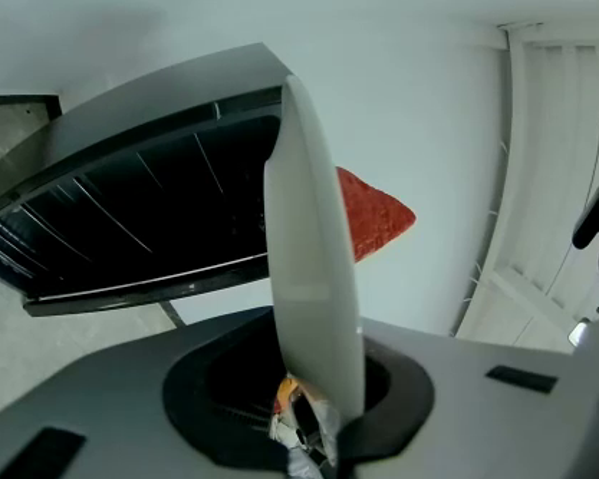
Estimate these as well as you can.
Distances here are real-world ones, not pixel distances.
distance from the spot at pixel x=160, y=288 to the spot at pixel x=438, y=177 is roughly one hundred fifty-seven centimetres
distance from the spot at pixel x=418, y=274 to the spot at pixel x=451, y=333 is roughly one hundred seventy centimetres
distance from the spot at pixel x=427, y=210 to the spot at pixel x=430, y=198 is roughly nine centimetres
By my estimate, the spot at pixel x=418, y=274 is one hundred seventy-five centimetres from the camera.
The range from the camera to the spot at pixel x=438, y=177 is one hundred twenty-six centimetres.
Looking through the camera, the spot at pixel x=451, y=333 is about two hundred sixty-two centimetres away.
